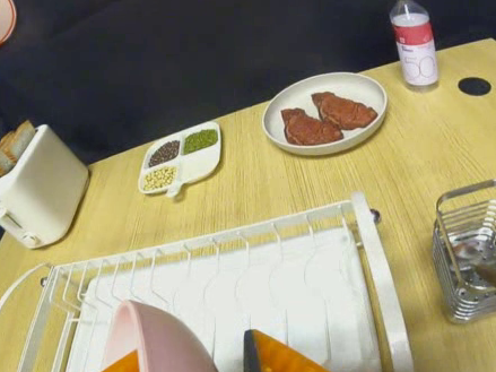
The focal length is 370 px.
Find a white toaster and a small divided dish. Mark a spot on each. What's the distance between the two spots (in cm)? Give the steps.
White toaster: pixel (34, 190), depth: about 57.0 cm
Small divided dish: pixel (181, 158), depth: about 62.5 cm
Gap across the image: about 25.2 cm
Depth gap = 62.5 - 57.0 = 5.5 cm
Straight-line distance = sqrt(gap across the image^2 + depth gap^2) = sqrt(25.2^2 + 5.5^2) = 25.8 cm
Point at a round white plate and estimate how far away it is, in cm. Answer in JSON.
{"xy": [324, 112], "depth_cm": 54.4}
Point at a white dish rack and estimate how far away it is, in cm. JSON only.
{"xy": [254, 294], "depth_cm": 36.5}
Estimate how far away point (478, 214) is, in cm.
27.8
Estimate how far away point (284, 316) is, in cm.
33.1
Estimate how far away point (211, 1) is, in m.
0.599
